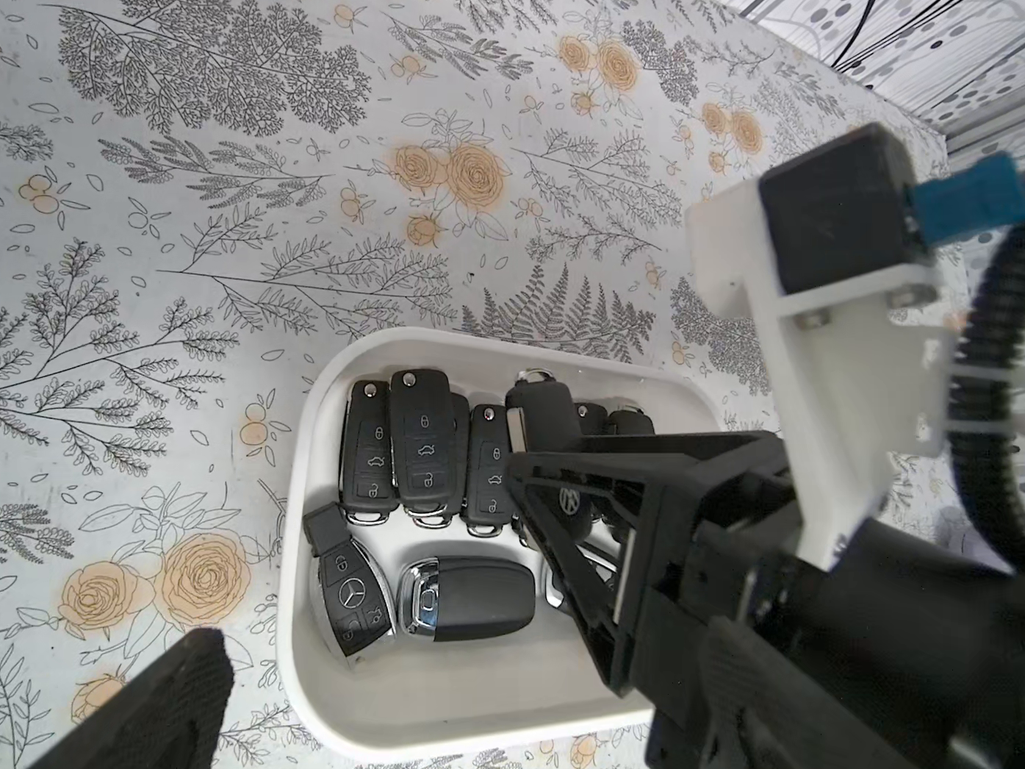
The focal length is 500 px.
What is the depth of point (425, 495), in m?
0.25
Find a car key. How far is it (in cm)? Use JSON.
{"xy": [368, 492], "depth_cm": 25.5}
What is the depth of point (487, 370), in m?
0.27
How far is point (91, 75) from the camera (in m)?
0.25
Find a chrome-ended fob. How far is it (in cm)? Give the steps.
Pixel: (466, 595)
Opposite edges: (397, 598), (535, 598)
Size in the image = 535 - 397 = 138 px
True size ~ 7.9 cm
Distance = focal length * true size / size in the image = 500 * 7.9 / 138 = 28.6 cm
